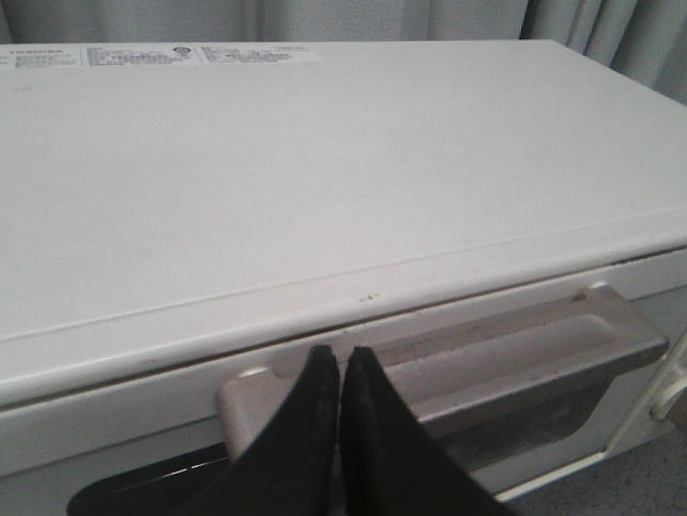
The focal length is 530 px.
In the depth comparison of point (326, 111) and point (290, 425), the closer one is point (290, 425).
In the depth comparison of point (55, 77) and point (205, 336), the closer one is point (205, 336).
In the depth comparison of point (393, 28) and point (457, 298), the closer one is point (457, 298).
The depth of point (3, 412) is 10.9 cm.
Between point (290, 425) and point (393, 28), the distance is 33.5 cm.
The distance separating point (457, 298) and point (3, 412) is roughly 11.0 cm.
